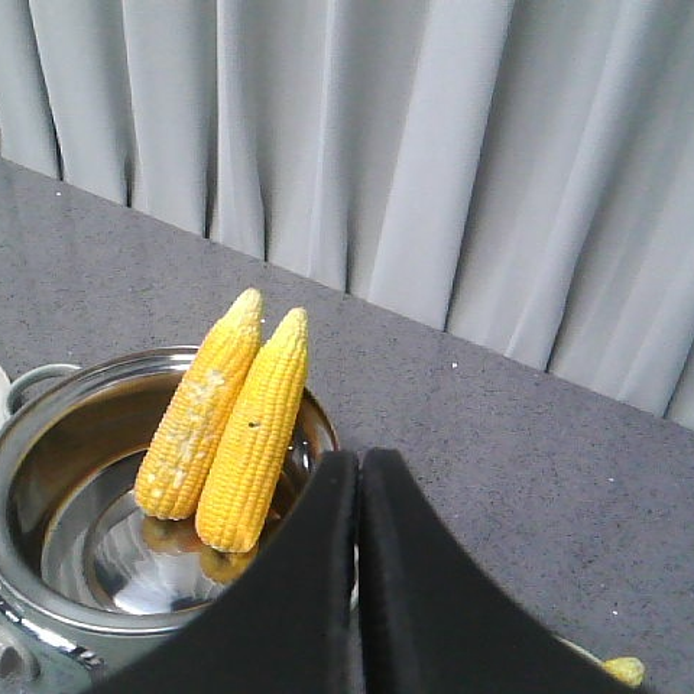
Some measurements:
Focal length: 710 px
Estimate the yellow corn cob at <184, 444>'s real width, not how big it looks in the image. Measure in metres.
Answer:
0.044 m
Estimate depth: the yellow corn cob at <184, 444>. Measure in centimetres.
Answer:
51.9 cm
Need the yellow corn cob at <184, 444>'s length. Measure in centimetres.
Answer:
17.7 cm
